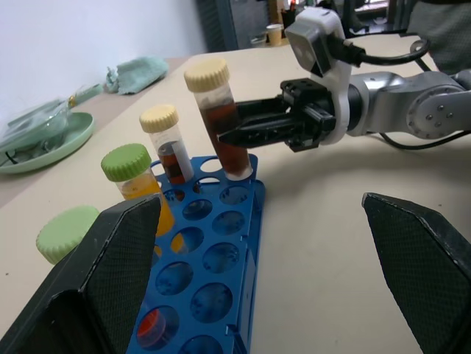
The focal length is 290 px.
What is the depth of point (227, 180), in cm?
28.1
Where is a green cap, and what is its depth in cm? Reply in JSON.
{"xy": [129, 160], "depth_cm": 19.9}
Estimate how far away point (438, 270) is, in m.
0.066
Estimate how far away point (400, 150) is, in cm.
33.1
